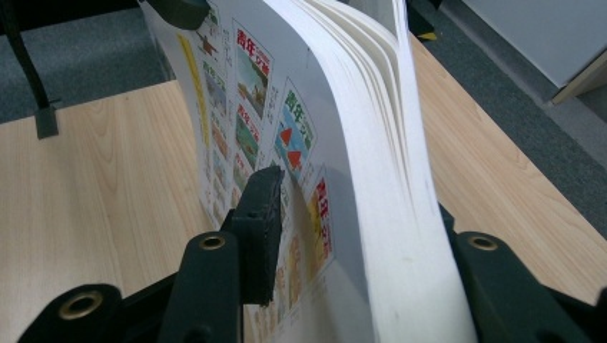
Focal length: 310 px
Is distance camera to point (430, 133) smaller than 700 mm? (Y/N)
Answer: Y
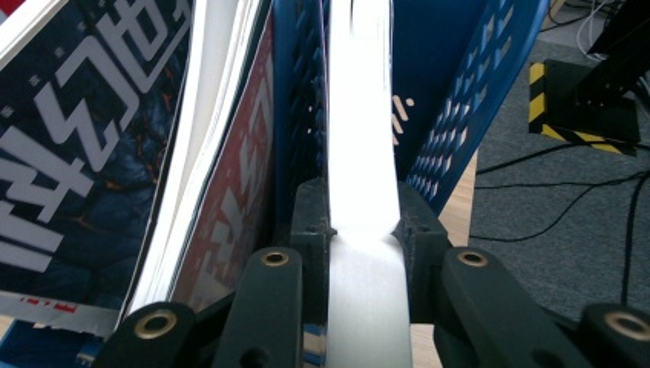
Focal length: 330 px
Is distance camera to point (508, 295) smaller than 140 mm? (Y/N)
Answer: Y
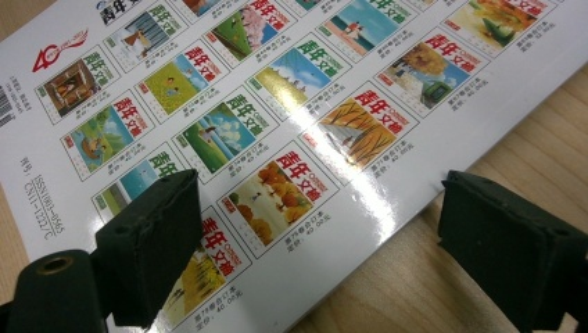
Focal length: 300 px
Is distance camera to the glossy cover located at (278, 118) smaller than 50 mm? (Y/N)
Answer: N
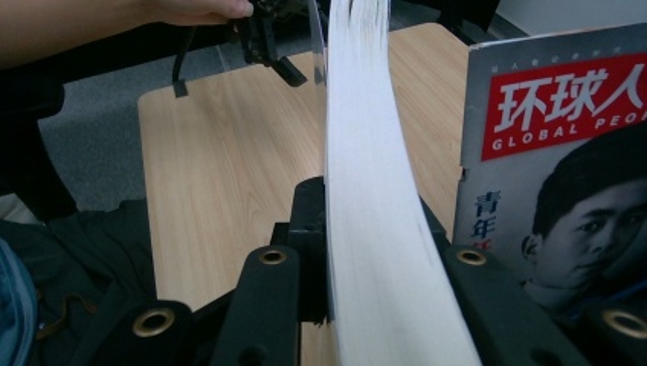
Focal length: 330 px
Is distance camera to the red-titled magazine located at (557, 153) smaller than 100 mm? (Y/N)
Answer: N
